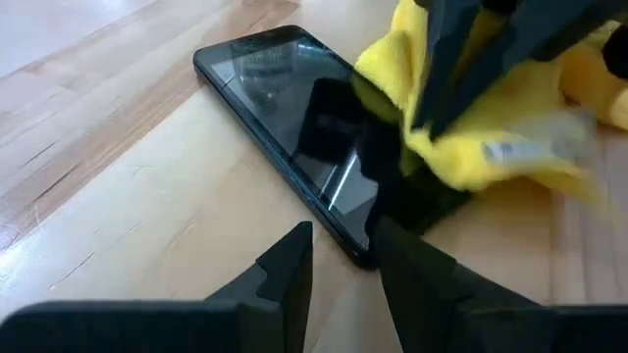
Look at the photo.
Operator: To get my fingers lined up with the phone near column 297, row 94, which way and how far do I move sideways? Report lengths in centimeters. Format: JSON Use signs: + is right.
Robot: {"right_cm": -2.0}
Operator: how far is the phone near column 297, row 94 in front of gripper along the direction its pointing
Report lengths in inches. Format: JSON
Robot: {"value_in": 2.7}
